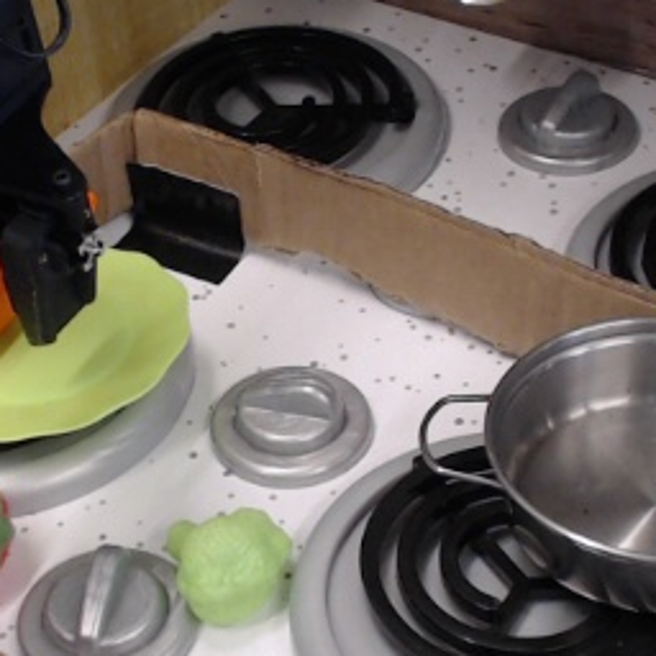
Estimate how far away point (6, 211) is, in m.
0.447
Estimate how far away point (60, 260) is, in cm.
44.4
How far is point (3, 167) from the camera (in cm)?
43.1
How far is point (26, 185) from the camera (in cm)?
42.6
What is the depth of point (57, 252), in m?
0.442
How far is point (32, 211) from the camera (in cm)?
43.6
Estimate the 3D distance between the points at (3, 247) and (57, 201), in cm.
2.6
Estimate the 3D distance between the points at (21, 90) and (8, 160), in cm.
2.4
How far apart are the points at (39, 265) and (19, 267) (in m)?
0.006
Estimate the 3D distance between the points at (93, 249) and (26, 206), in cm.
2.2
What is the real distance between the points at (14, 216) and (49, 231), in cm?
1.1
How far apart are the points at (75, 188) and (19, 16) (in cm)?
5.1
